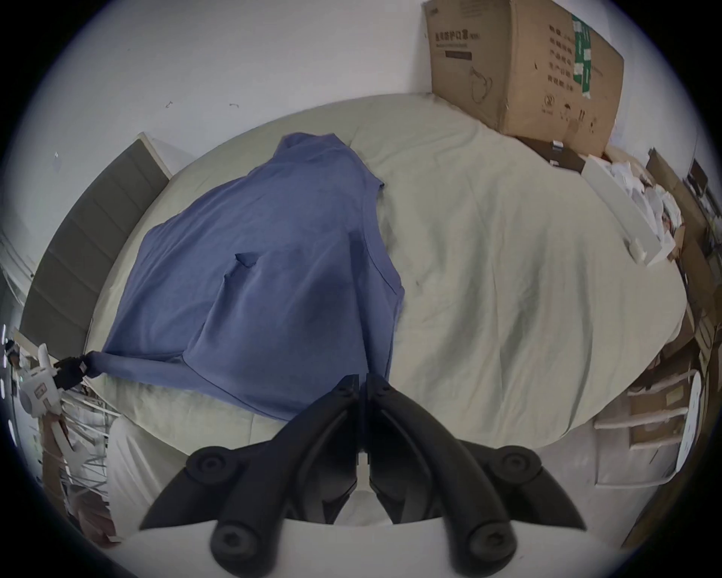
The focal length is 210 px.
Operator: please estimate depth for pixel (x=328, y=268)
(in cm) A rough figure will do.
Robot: 22cm.
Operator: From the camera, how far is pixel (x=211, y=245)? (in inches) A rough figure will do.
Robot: 12in.
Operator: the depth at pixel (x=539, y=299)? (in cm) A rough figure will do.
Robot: 18cm.
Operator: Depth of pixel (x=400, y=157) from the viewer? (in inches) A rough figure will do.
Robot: 13in.
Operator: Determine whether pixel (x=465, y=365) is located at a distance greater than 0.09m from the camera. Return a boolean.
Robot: True
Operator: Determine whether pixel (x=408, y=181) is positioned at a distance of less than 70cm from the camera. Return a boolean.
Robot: True
